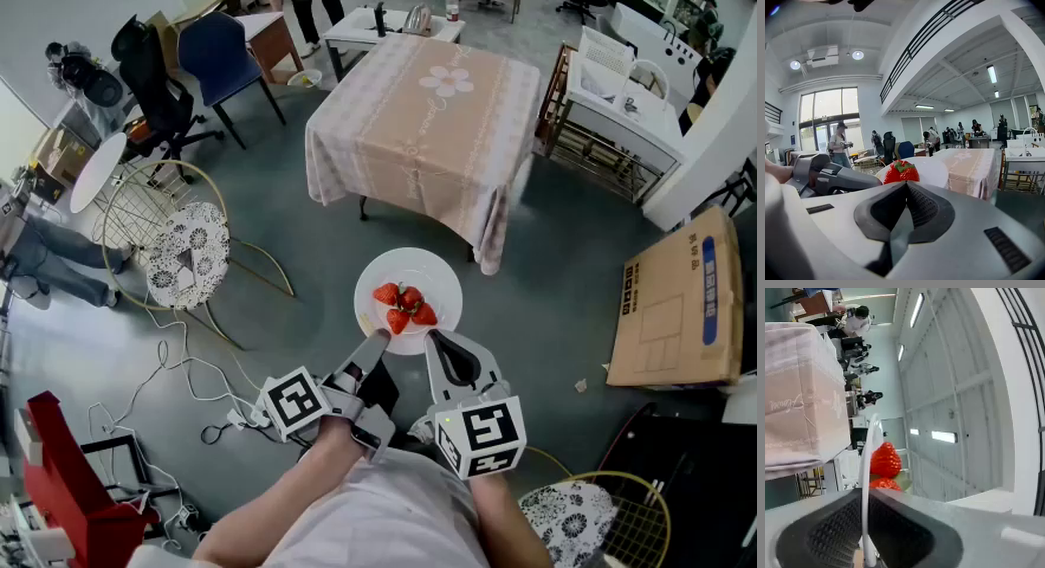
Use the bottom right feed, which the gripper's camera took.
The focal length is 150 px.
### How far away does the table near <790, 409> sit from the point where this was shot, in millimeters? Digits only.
490

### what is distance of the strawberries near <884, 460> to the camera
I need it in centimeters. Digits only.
14.1

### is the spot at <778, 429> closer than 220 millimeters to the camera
no

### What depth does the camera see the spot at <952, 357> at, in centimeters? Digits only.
298.9

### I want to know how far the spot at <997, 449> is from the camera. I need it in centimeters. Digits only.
229.8

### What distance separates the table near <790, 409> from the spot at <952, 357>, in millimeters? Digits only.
3201

